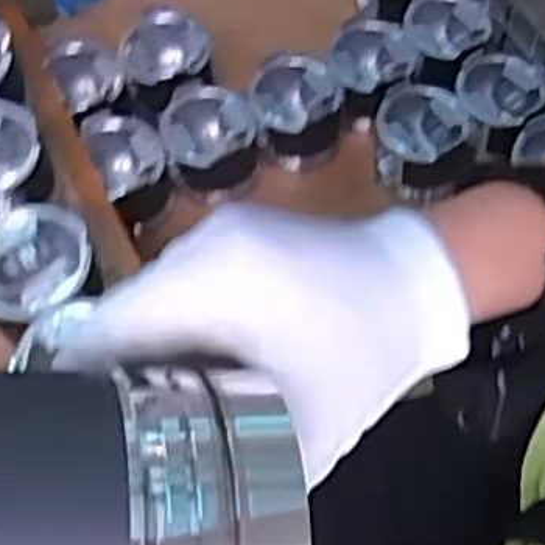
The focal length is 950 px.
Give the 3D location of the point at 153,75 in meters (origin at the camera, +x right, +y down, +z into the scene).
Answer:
(-0.125, -0.209, 1.018)

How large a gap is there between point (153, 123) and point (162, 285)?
0.790 metres

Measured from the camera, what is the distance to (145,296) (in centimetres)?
28.4

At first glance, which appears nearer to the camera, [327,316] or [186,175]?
[327,316]

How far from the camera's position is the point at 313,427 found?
286 mm

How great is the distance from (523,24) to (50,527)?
0.903 metres

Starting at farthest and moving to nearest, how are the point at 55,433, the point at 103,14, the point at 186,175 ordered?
the point at 103,14
the point at 186,175
the point at 55,433

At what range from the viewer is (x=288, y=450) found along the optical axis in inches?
10.58

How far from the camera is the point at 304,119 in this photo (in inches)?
40.71

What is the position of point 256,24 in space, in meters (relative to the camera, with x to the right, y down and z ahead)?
(-0.021, -0.322, 1.229)

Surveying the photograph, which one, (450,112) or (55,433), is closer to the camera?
(55,433)

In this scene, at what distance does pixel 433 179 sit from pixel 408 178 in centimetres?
2.6

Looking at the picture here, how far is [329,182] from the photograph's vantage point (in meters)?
1.028

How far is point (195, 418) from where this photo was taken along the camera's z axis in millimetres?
266

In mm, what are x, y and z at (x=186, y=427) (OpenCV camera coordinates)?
(-23, 42, 265)

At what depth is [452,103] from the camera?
100.2cm

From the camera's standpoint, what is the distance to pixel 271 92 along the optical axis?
103.9cm

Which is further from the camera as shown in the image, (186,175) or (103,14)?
(103,14)

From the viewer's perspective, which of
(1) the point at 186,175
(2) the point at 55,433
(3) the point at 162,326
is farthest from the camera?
(1) the point at 186,175

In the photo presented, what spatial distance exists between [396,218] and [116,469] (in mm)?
130

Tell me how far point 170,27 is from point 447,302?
0.823 metres

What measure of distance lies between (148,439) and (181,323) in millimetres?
37

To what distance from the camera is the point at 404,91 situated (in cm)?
98.3
